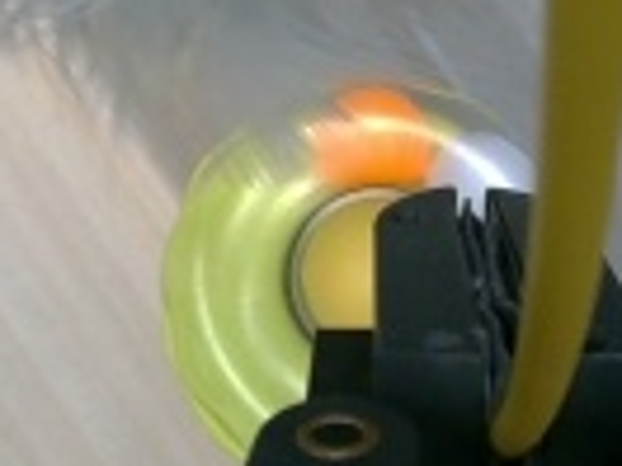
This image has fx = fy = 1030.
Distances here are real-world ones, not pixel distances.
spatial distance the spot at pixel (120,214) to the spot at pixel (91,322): 2.0 inches
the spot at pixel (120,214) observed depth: 18.4 inches
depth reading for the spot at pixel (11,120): 18.5 inches
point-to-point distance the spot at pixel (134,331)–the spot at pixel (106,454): 2.2 inches
